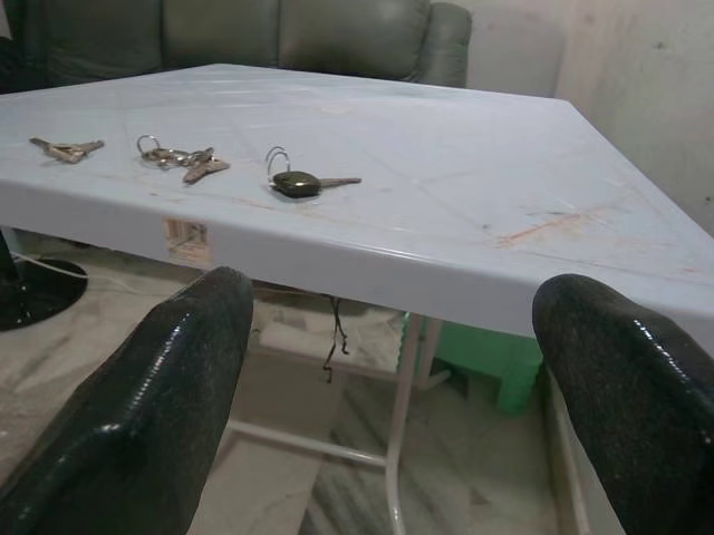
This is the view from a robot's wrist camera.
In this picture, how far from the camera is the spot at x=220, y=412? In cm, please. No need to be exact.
8 centimetres
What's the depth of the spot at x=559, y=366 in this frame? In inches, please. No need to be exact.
4 inches
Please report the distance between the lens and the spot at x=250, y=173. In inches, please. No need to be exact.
15 inches
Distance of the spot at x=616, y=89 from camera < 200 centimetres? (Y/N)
Y
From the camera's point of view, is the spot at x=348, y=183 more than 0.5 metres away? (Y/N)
N
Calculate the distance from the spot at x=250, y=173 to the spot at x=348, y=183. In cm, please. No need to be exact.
8 centimetres
